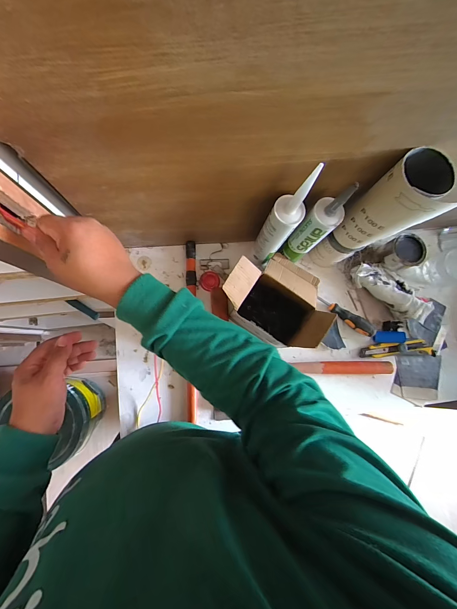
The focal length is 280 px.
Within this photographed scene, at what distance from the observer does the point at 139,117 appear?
0.875 feet

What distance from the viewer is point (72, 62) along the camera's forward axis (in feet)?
0.692

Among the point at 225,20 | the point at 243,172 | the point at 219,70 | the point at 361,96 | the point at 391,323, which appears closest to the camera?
the point at 225,20

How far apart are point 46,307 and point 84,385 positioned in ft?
1.154

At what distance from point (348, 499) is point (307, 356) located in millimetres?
397

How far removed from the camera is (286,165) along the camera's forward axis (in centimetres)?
36.2

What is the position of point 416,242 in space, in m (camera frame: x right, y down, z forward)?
(0.408, -0.135, 0.604)

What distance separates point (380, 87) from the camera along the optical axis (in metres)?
0.256

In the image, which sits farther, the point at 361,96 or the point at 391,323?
the point at 391,323

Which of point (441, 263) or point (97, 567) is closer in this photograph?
point (97, 567)

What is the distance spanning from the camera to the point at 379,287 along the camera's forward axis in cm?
59.9

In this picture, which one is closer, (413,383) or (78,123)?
(78,123)

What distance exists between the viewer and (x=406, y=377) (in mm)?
611

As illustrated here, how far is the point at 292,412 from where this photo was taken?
0.923ft

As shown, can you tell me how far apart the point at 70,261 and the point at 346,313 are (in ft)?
1.772

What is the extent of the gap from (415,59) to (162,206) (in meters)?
0.340

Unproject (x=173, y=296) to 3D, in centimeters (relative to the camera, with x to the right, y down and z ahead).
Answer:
(-6.4, -0.9, 32.6)

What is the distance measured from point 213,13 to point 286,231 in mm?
292

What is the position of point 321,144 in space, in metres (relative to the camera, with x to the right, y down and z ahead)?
(0.110, -0.189, 0.329)

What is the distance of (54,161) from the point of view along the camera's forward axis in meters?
0.315

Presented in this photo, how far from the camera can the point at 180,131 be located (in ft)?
0.955

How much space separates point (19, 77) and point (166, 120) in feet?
0.385

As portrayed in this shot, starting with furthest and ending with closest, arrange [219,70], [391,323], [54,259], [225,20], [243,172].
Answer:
[391,323]
[243,172]
[54,259]
[219,70]
[225,20]
